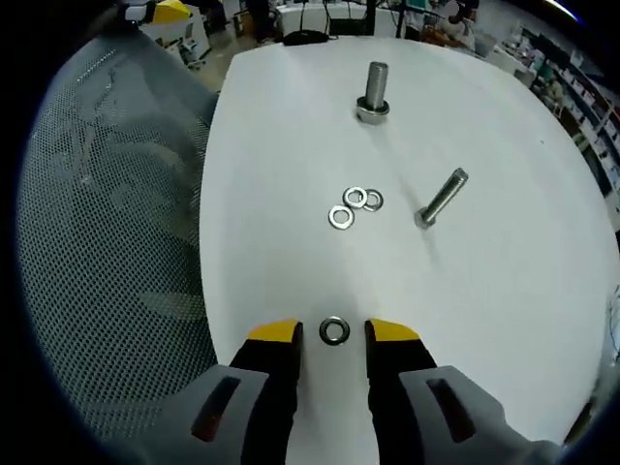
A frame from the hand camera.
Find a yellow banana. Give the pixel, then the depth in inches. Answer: can't see any yellow banana
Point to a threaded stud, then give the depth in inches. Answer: column 374, row 93, 6.5 in
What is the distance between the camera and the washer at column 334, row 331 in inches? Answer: 4.8
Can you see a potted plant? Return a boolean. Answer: false
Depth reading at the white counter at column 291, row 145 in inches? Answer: 7.2
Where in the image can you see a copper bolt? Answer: no copper bolt visible
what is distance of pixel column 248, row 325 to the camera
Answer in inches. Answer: 4.9
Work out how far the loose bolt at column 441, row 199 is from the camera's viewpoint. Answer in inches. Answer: 4.6
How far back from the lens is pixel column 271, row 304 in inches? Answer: 5.1
